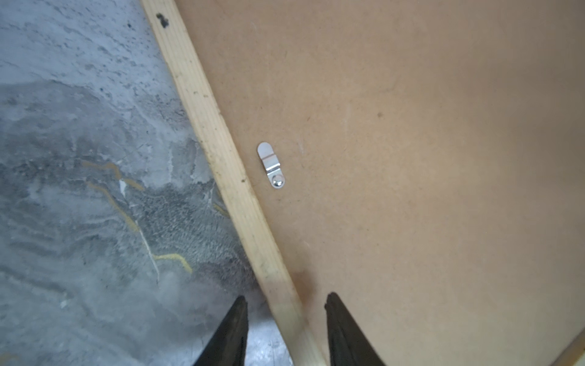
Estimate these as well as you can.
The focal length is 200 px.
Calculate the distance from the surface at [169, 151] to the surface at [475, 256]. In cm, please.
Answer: Approximately 19.7 cm
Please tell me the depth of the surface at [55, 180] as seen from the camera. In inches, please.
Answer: Approximately 3.7 in
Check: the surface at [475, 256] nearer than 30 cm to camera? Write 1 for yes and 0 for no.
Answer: 1
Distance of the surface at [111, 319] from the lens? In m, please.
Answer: Approximately 0.097 m
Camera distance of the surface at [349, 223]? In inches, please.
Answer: Approximately 4.7 in
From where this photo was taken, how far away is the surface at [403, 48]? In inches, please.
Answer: Approximately 5.3 in
